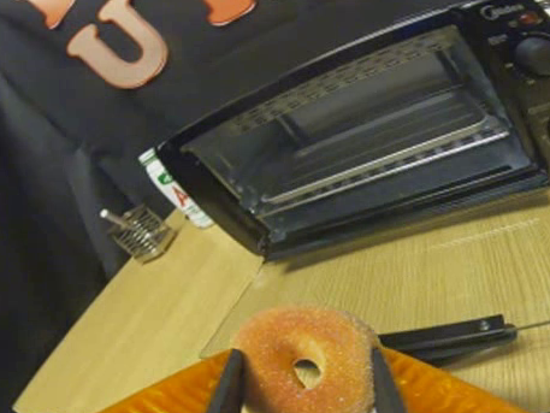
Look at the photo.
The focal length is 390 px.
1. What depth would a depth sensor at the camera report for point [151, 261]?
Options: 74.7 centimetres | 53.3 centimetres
74.7 centimetres
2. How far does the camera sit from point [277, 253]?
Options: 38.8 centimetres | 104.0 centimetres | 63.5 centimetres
38.8 centimetres
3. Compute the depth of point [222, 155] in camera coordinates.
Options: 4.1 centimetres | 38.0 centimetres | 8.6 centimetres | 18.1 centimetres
38.0 centimetres
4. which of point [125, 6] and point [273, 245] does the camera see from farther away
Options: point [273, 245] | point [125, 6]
point [125, 6]
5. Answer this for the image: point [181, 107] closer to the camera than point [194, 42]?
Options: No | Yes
No
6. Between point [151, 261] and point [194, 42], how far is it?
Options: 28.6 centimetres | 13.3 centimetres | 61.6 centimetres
61.6 centimetres
